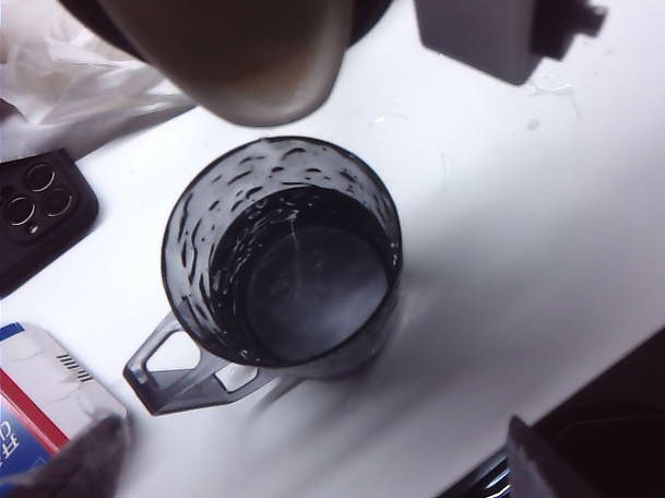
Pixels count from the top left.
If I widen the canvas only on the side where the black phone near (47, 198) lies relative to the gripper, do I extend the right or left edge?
left
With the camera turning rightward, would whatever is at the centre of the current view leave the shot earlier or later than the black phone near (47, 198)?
later
